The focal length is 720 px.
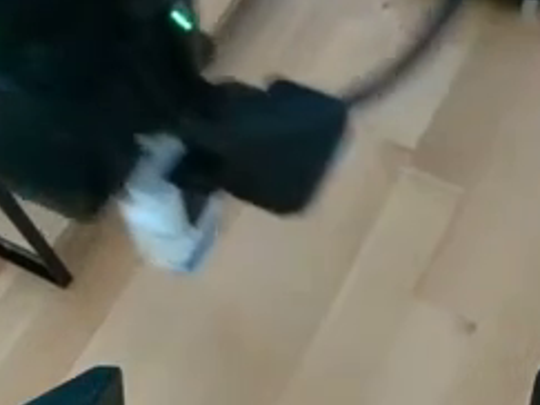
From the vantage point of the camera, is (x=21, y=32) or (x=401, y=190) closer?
(x=21, y=32)

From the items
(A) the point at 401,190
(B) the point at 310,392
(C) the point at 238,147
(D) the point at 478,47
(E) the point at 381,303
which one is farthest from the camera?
(D) the point at 478,47

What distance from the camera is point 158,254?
410 mm

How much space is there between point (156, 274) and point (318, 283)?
0.12 m

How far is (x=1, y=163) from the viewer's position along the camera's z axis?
0.944 ft

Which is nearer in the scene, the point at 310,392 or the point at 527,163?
the point at 310,392

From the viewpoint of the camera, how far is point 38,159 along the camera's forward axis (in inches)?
11.02

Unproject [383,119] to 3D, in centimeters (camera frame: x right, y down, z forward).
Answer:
(8.9, -6.4, 58.5)

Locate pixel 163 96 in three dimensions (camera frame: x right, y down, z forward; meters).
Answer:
(-0.044, -0.042, 0.302)

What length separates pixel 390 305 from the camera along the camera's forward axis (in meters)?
0.50

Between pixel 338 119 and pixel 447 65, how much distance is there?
0.33 m

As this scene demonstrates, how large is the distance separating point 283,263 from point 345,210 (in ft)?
0.21

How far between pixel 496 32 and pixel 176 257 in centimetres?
36.7

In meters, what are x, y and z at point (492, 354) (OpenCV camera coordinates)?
(0.147, 0.101, 0.471)

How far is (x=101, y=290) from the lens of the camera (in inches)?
20.55

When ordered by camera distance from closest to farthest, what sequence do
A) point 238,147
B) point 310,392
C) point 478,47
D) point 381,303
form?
point 238,147 < point 310,392 < point 381,303 < point 478,47

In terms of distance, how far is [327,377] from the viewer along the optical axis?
47.1cm

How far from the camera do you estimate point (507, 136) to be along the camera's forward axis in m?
0.56

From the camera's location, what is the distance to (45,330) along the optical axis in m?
0.51

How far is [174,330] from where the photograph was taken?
1.638 feet

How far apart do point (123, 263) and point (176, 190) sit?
0.588 ft

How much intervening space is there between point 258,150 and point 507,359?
0.26 metres

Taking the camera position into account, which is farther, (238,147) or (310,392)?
(310,392)
